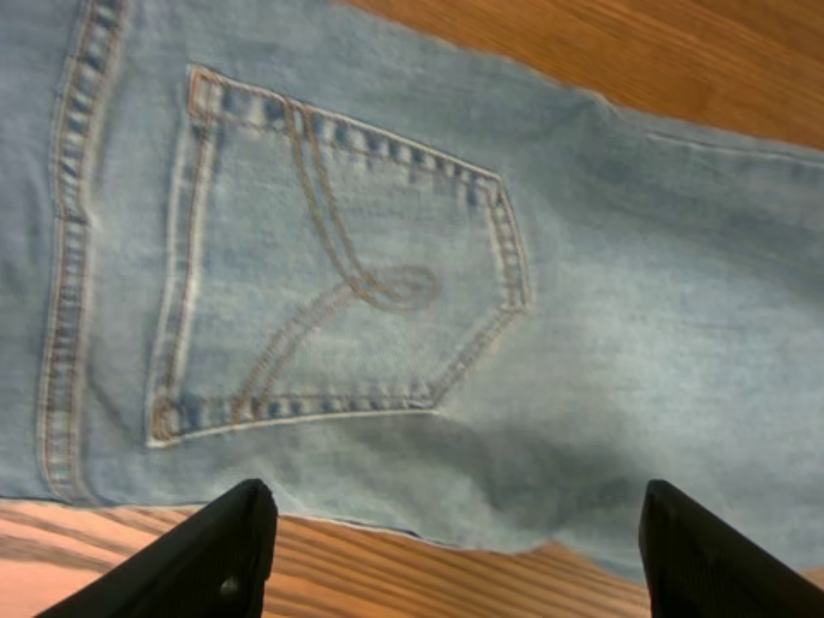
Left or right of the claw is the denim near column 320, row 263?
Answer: The denim near column 320, row 263? left.
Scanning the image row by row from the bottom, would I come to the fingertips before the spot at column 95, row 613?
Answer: No.
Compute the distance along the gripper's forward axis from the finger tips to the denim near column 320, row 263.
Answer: Around 6.2 in to go.
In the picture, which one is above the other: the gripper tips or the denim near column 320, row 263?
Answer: In the picture, the denim near column 320, row 263 is above the gripper tips.
